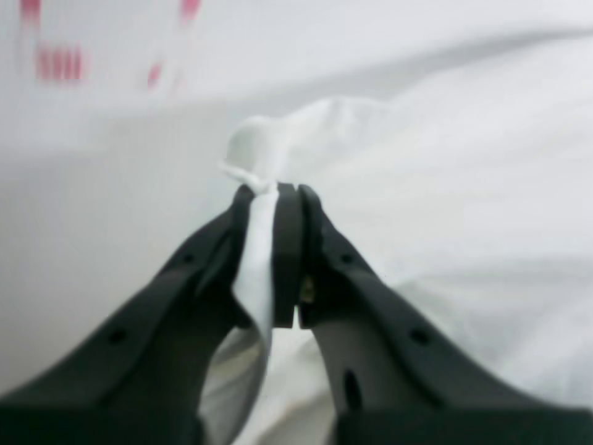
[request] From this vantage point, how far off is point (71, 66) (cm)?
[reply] 15.6 cm
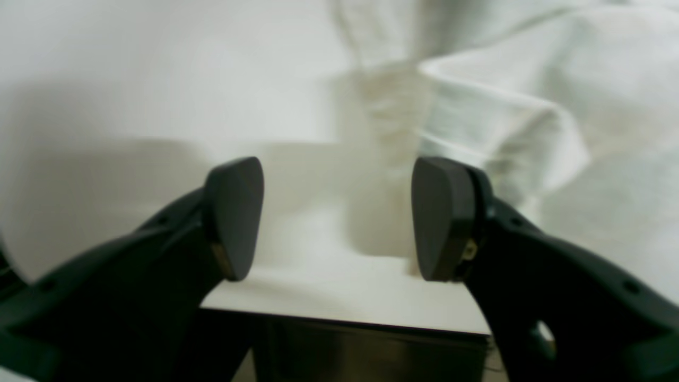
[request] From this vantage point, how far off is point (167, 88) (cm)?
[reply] 16.5 cm
